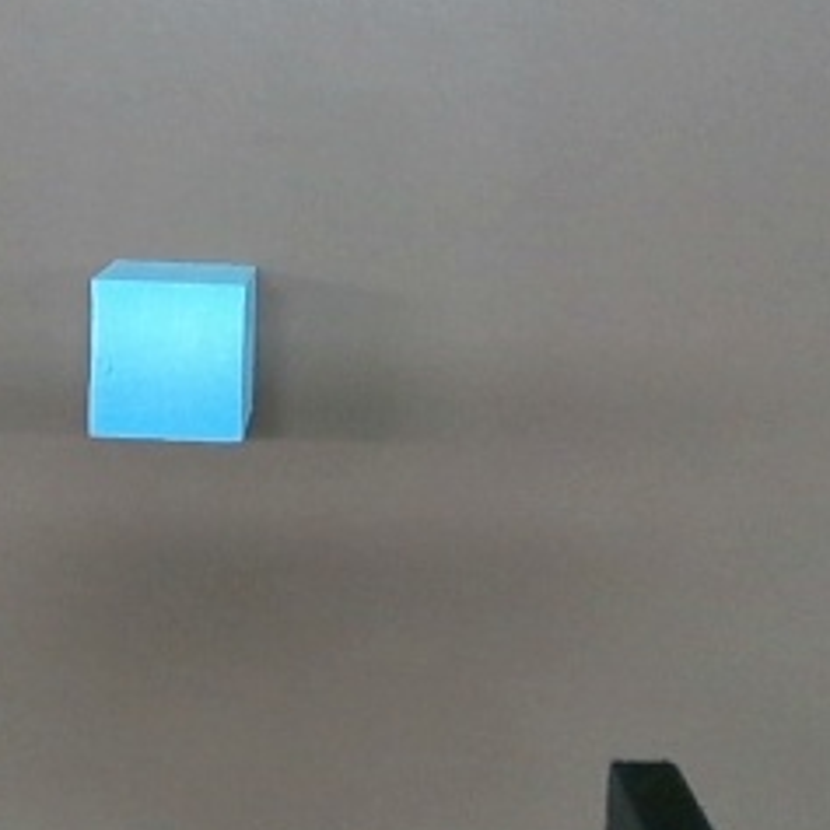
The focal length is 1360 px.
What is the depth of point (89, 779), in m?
0.61
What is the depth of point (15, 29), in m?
0.56
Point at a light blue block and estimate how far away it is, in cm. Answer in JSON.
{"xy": [173, 327], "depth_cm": 51.4}
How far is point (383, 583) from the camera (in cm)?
59.1
